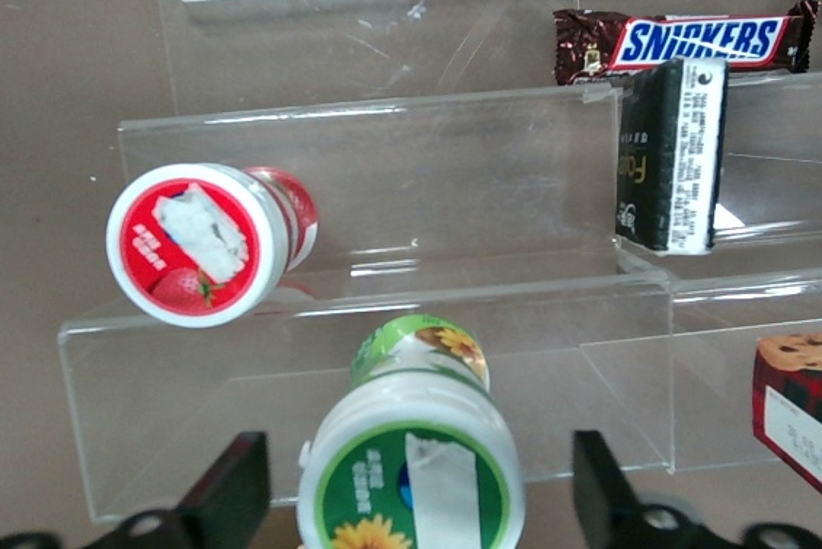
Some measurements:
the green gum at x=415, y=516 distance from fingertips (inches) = 1.0
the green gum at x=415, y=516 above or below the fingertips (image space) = below
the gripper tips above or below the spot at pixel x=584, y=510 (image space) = above
